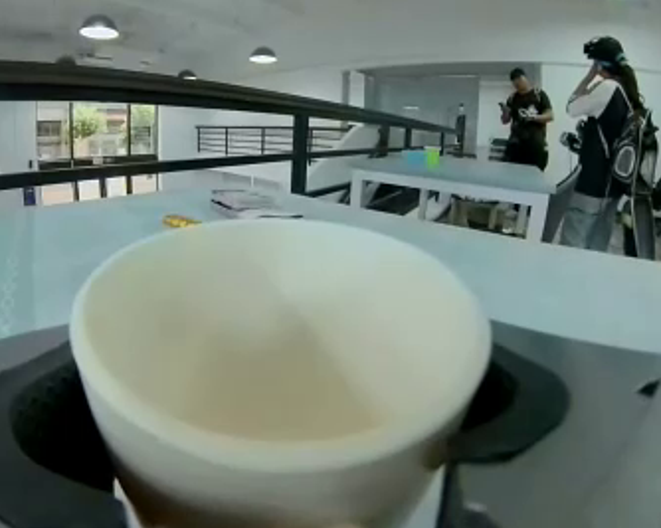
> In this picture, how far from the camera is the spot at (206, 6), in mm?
about 3649 mm
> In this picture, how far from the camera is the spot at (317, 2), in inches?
about 161.6 in
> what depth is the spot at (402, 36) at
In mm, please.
about 3958 mm
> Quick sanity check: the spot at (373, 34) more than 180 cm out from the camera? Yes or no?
yes
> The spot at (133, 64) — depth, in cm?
about 421.0 cm
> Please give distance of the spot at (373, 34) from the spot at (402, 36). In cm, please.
about 52.9 cm
